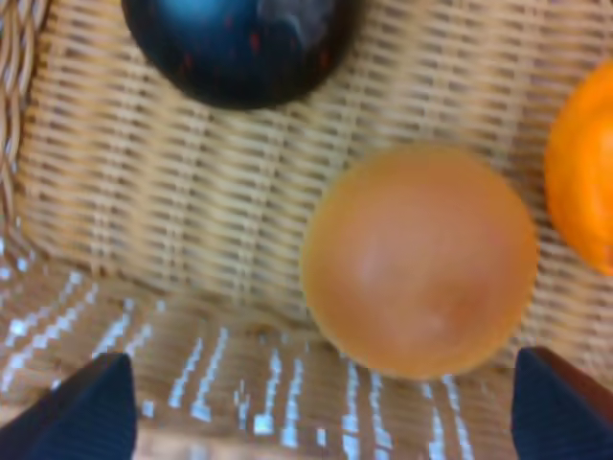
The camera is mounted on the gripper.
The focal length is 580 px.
Checking the light basket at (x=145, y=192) against the orange, the one nearer my gripper is the orange.
The approach-axis offset between the TCP and the red-orange peach is 35 mm.
The gap between the jaw tips and the dark mangosteen is about 79 mm.
